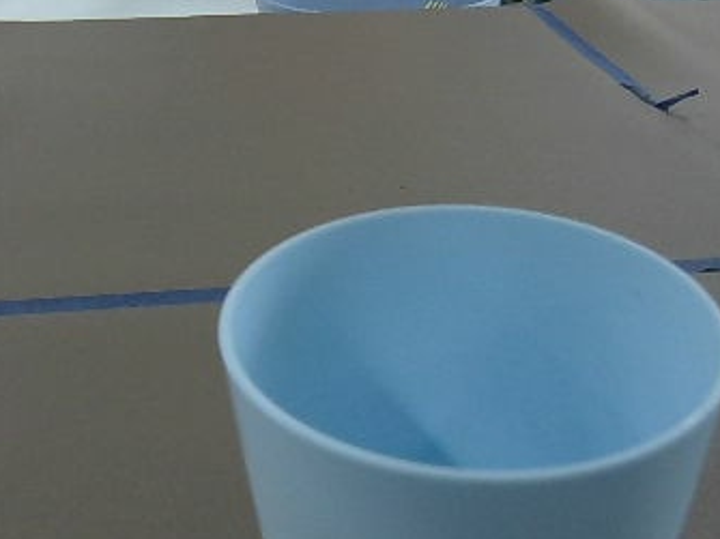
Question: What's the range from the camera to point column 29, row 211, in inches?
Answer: Its depth is about 15.7 in.

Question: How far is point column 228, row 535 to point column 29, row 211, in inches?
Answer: Roughly 8.3 in in a straight line.

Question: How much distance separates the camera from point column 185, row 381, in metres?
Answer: Looks like 0.292 m.

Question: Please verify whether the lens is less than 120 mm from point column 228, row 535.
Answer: no

